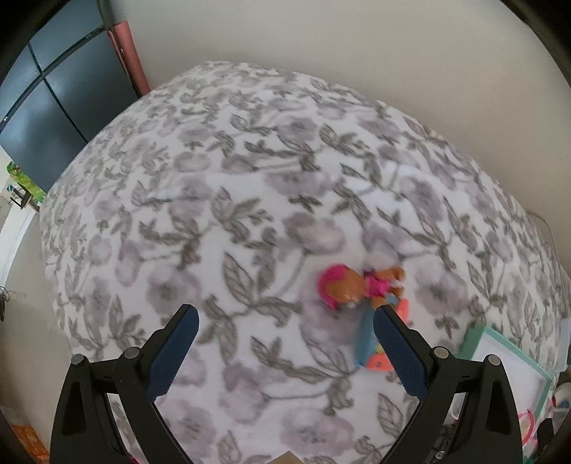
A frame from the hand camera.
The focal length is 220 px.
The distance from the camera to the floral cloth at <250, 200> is 0.252 metres.
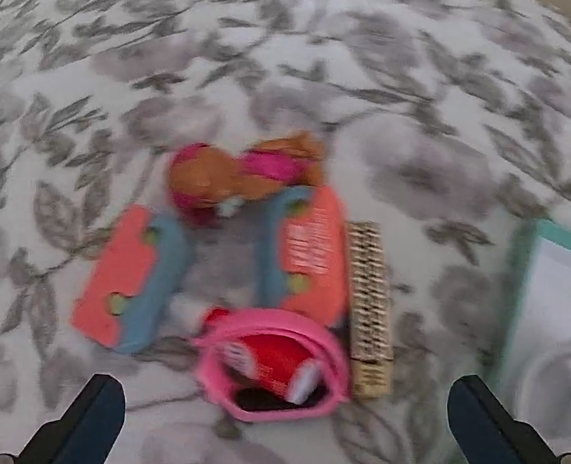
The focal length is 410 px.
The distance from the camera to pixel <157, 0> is 0.313 metres.
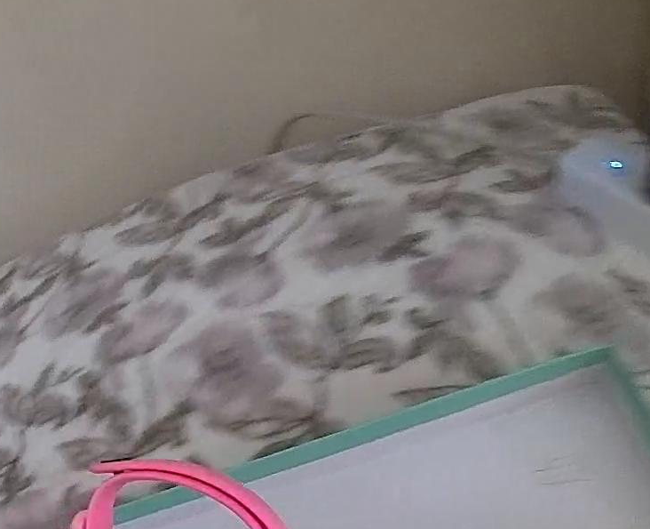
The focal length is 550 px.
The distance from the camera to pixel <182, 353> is 0.332 metres.
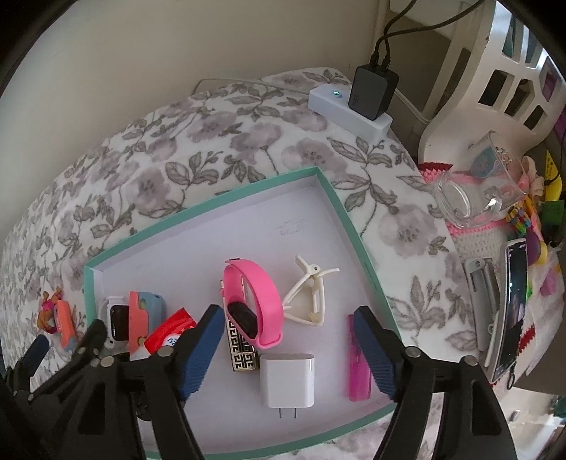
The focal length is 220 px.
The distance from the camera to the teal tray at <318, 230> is 0.210 metres.
